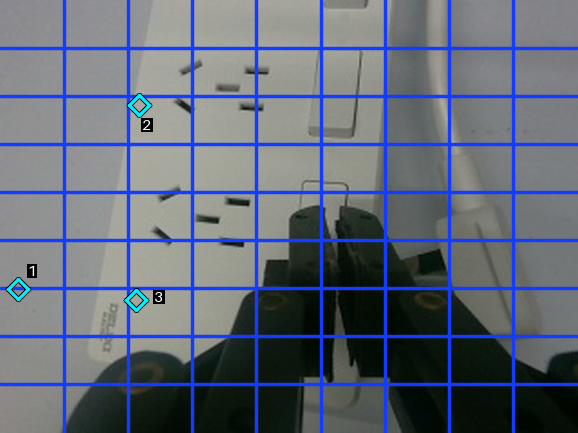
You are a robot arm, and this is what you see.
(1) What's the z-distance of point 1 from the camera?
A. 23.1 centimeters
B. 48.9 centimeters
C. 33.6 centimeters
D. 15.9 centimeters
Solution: D
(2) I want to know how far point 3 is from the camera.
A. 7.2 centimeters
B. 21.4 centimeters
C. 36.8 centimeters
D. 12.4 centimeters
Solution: D
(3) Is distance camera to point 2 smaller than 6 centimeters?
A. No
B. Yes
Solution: A
